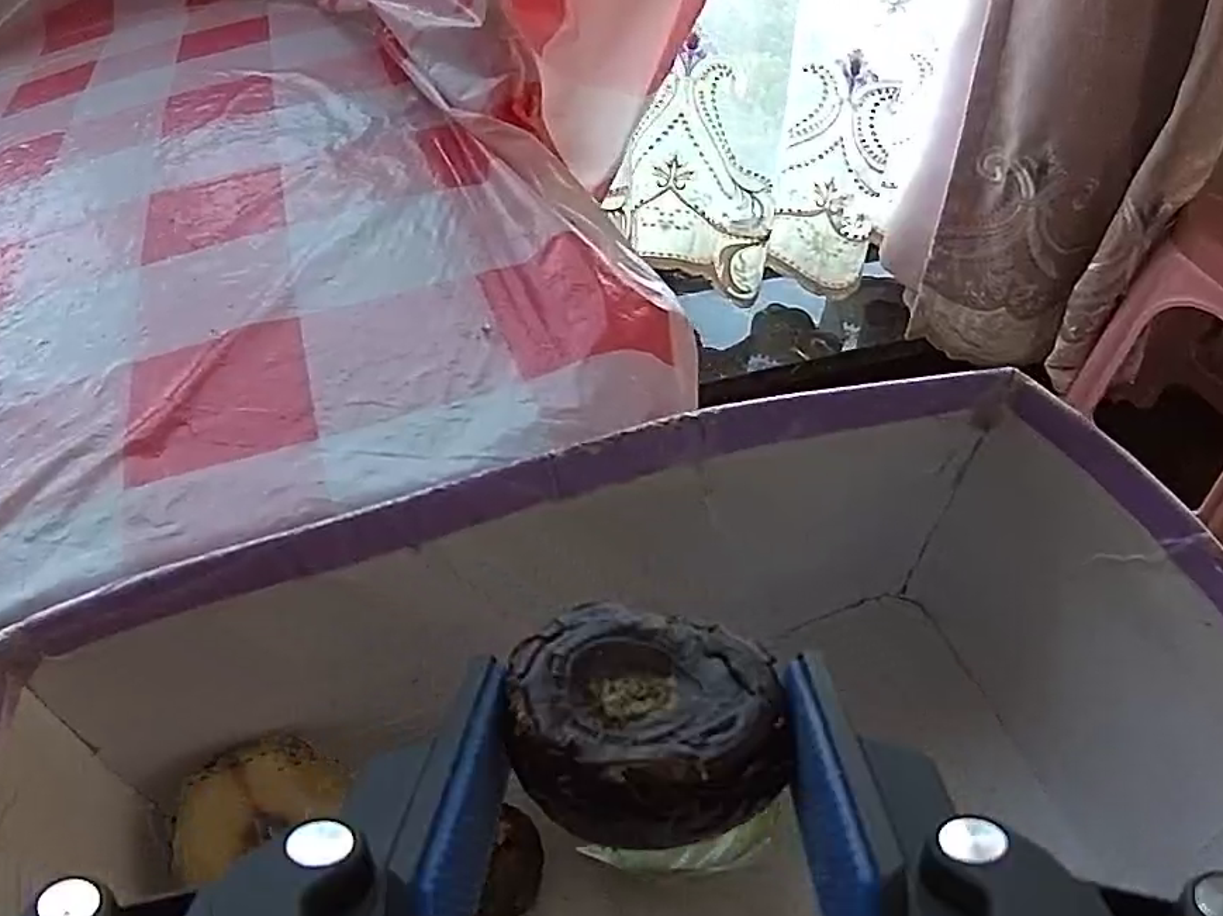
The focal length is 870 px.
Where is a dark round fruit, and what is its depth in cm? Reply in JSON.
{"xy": [642, 725], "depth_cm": 10.5}
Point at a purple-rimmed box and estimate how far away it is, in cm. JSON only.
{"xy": [1009, 605], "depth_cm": 27.8}
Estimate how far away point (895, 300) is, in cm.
120.7
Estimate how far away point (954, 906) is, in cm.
7.1
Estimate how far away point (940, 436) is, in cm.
25.7
